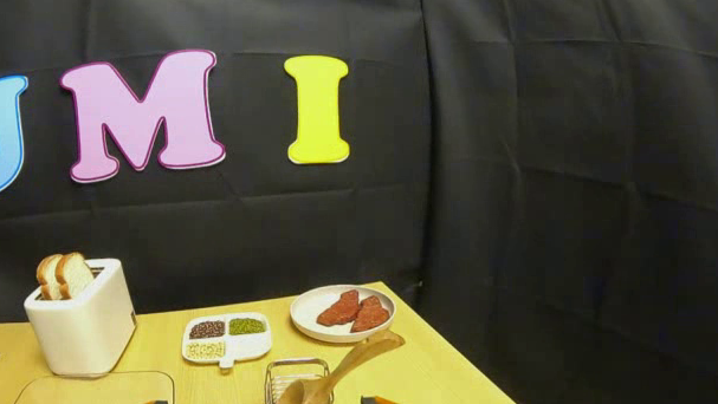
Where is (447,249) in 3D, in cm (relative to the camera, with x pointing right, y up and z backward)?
(27.2, -15.6, -111.3)

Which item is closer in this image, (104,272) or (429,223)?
(104,272)

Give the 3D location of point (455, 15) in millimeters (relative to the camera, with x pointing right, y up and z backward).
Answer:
(346, 666, -1046)

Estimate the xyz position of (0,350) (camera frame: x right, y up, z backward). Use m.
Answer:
(-0.686, -0.324, -0.430)

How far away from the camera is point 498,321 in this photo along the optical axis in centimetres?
98.7

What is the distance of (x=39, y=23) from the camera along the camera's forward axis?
547mm

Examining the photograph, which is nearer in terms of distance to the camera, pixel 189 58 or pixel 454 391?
pixel 454 391

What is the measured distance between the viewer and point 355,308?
70.0 centimetres

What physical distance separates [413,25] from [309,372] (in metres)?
1.116

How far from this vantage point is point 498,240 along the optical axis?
3.290 ft

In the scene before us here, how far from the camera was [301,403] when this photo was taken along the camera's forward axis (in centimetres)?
35.6

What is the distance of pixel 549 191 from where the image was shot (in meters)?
0.905

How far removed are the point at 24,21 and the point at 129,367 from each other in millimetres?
917

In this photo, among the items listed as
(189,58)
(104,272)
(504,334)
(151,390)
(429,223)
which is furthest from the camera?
(429,223)

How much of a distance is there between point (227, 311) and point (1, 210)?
0.594m

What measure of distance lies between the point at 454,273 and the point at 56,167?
110.4 cm

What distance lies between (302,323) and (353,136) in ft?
1.842

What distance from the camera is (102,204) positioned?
0.686 metres

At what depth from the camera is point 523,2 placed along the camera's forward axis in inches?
35.01

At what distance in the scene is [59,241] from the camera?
0.638 m

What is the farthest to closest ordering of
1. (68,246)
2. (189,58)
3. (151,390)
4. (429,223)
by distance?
(429,223) → (189,58) → (68,246) → (151,390)

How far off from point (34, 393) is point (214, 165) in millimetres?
653

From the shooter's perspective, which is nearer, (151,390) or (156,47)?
(151,390)
